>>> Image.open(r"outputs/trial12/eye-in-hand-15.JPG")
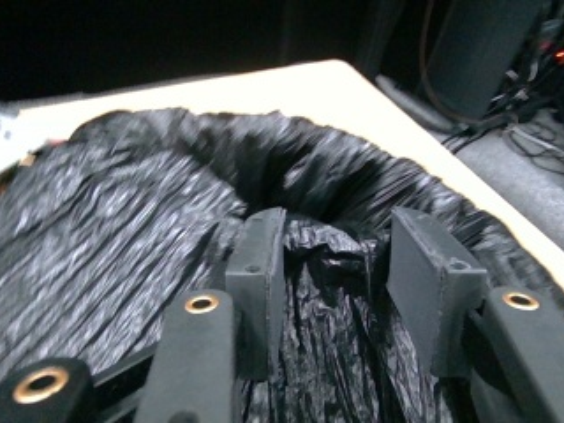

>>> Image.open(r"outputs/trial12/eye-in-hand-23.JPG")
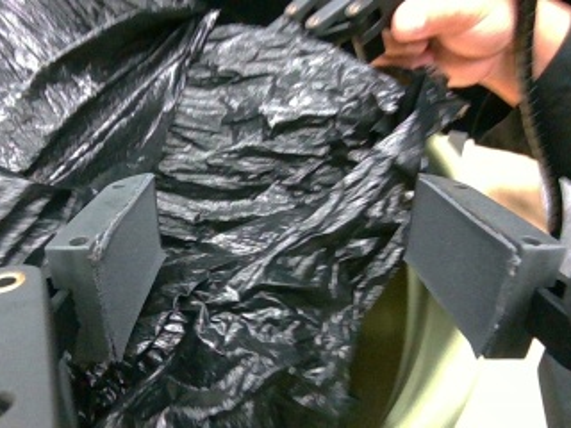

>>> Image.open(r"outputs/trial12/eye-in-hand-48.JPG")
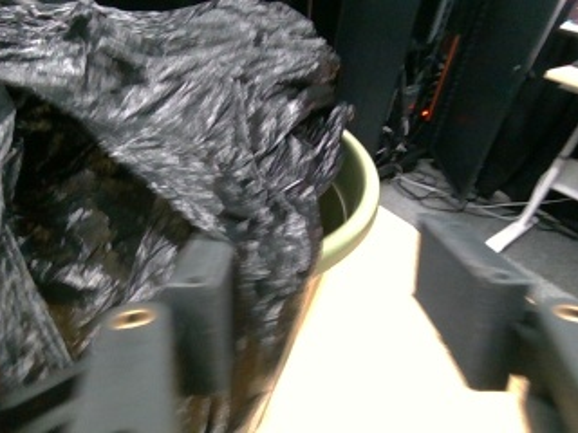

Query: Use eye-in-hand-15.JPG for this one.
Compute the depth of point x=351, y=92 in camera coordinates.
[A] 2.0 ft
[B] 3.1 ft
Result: A
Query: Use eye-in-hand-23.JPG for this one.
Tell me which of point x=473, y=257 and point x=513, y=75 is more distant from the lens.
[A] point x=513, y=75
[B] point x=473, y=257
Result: A
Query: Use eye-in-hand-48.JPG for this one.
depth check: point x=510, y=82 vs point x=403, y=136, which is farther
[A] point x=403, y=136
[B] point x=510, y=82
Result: A
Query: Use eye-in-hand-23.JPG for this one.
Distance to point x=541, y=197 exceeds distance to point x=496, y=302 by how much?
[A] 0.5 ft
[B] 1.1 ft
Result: B
